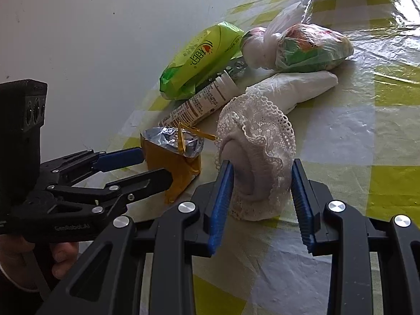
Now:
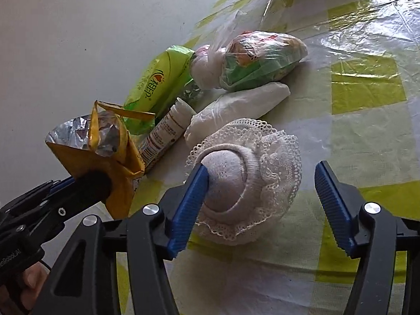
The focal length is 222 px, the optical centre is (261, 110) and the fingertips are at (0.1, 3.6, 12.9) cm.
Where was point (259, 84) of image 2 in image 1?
[313, 70]
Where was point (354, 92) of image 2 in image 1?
[393, 91]
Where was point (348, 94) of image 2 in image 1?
[389, 92]
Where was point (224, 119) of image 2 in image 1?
[283, 95]
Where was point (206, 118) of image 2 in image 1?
[265, 90]
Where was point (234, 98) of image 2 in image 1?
[292, 77]
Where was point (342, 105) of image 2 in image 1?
[383, 100]
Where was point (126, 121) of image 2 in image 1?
[166, 84]
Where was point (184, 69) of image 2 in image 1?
[232, 45]
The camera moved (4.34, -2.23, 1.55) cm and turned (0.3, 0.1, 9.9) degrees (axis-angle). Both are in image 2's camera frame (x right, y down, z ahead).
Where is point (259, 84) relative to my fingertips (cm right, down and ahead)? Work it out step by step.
Same point in image 1: (313, 70)
Lens distortion: small
Without the rotation = (313, 70) rotated by (-0.3, -0.1, -9.9) degrees = (305, 63)
Parallax in x = 305 - 259 = 46 px
Pixels from centre = 305 - 261 = 44 px
Depth = (focal length × move right - pixels from centre × move ahead) / parallax = (222 × 4.34 - 44 × 1.55) / 46 = (963.48 - 68.2) / 46 = 895.28 / 46 = 19.5 cm
Right of the camera = (x - centre x) × depth / focal length = (259 - 261) × 19.5 / 222 = -0.2 cm
Down from the camera = (y - centre y) × depth / focal length = (84 - 110) × 19.5 / 222 = -2.3 cm
From the fingertips = (right, down, depth) - fingertips = (-0.2, -2.3, 19.5) - (0.1, 3.6, 12.9) = (-0.3, -5.9, 6.6) cm
Is that point where the fingertips would close? no
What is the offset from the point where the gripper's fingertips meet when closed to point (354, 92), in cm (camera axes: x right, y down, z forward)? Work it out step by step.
Same point in image 1: (393, 91)
Lens distortion: too large to triangulate
Depth ≈ 15.7 cm
Right of the camera ≈ 7.0 cm
Down from the camera ≈ -1.3 cm
From the fingertips = (right, down, depth) - fingertips = (7.0, -1.3, 15.7) - (0.1, 3.6, 12.9) = (6.9, -4.9, 2.8) cm
Is that point where the fingertips would close? no
